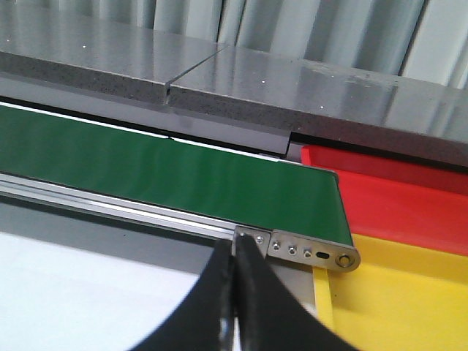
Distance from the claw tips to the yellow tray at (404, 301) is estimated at 12.6 inches.
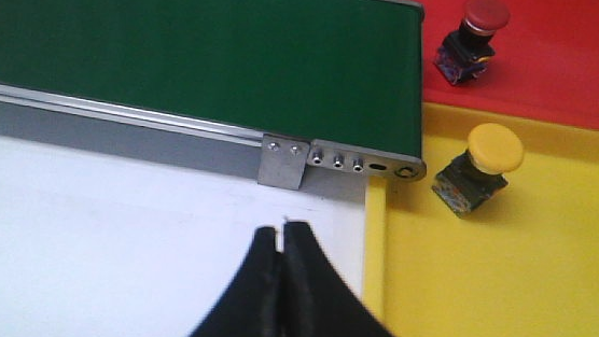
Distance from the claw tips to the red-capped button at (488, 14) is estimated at 14.8 inches.
